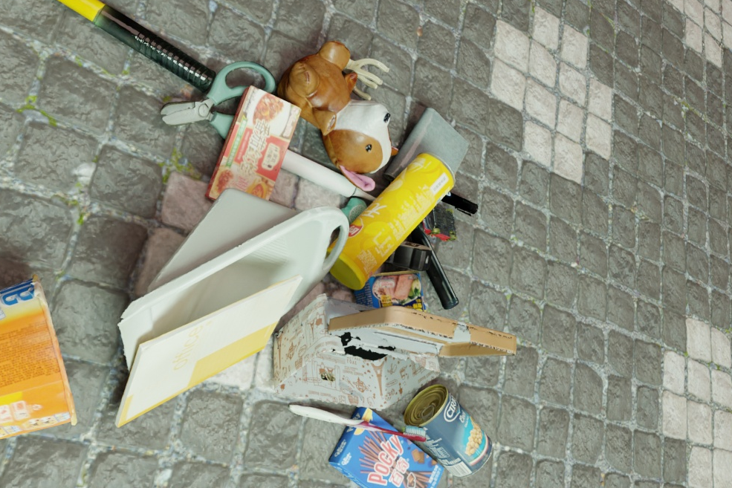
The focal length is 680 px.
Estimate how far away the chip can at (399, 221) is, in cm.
93.0
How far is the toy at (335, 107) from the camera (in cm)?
94.3
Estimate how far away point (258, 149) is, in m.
0.859
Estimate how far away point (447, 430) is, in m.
0.911
